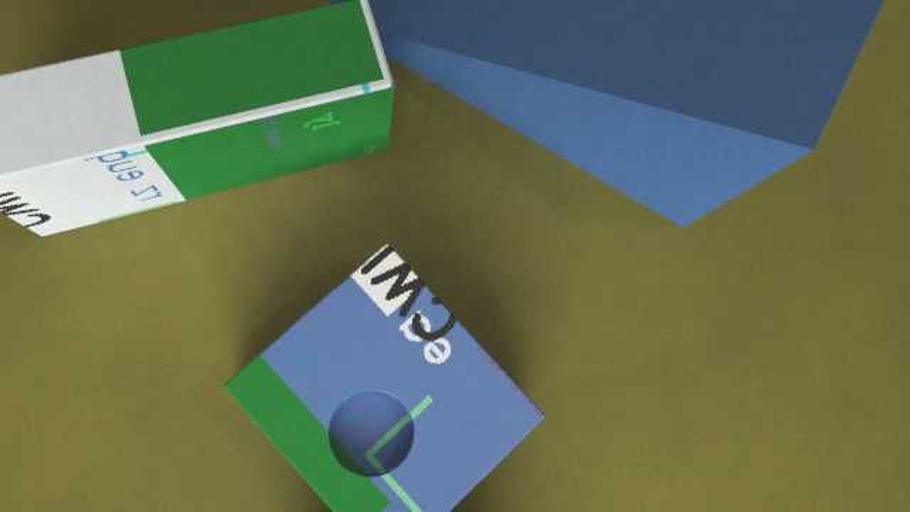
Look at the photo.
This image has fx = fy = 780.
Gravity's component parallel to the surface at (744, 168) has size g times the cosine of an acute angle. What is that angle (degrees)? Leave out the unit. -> 0
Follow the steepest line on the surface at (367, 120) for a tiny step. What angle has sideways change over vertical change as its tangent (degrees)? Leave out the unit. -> 0
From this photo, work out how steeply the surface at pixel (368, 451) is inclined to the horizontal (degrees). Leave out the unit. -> 0
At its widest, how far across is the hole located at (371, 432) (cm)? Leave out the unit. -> 2
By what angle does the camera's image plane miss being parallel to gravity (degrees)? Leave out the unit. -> 76
